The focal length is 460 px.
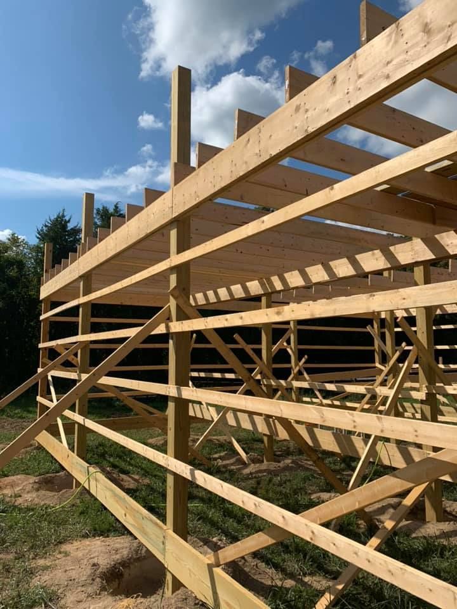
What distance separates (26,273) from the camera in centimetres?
1842

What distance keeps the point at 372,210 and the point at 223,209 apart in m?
1.51

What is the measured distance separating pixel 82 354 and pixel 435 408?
4.66m

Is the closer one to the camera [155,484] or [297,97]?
[297,97]

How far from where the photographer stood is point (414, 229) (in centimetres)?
447

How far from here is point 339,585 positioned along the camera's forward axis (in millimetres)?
3004

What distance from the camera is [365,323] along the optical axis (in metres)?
18.9

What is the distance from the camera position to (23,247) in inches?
1218

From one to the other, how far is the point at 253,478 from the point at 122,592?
2956 millimetres

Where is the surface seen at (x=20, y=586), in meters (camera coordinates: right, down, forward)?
(-1.62, 2.19, 3.61)

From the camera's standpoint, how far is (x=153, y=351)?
54.1 ft

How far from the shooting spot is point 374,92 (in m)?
2.02

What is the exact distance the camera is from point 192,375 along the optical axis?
1022cm

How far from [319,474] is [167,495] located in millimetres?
3517

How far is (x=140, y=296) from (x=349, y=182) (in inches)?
267

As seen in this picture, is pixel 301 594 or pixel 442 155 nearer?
pixel 442 155

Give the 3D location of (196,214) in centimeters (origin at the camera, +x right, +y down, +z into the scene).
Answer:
(-30, -85, 436)

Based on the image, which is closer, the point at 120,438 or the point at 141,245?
the point at 120,438

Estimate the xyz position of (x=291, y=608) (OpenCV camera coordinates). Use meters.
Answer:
(0.43, 2.07, 3.16)

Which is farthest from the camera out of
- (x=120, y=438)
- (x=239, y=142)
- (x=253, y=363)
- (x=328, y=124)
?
(x=253, y=363)

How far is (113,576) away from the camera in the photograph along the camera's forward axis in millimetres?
3848

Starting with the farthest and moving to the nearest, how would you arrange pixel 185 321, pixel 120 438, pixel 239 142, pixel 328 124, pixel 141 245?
pixel 141 245 → pixel 120 438 → pixel 185 321 → pixel 239 142 → pixel 328 124

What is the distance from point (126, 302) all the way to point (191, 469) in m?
5.74
